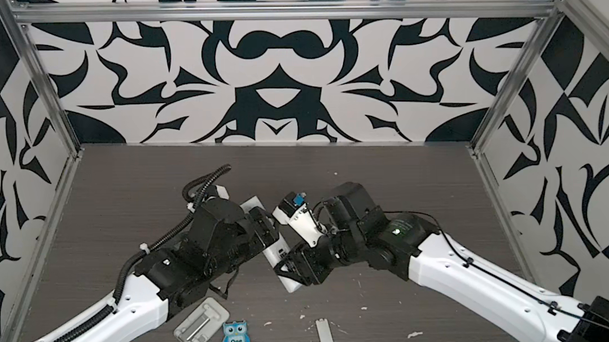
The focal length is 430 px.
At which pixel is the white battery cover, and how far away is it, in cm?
(201, 325), 87.7 cm
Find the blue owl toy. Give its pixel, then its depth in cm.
(236, 340), 85.7 cm
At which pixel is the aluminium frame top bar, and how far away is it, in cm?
(18, 10), 93.6 cm
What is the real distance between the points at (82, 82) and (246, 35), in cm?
44.8
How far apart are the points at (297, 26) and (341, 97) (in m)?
0.245
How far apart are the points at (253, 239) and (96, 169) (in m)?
0.736
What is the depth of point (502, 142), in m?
1.175
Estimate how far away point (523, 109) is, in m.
1.079
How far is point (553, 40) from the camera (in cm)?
98.4
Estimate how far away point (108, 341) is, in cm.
48.6
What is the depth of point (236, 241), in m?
0.671
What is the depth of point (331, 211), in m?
0.637
